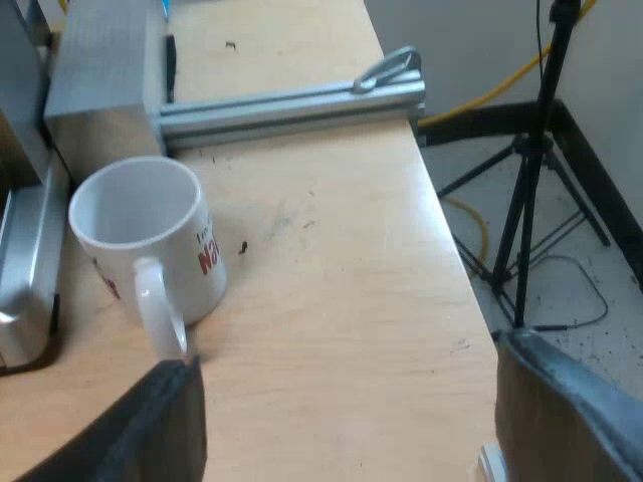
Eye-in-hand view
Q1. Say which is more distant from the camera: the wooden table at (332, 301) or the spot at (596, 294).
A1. spot at (596, 294)

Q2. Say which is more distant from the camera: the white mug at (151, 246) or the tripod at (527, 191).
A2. tripod

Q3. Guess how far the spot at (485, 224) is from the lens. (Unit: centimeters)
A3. 155.1

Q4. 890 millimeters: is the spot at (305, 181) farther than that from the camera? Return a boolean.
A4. false

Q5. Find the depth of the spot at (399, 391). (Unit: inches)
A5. 15.5

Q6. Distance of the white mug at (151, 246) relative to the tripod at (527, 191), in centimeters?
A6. 85.7

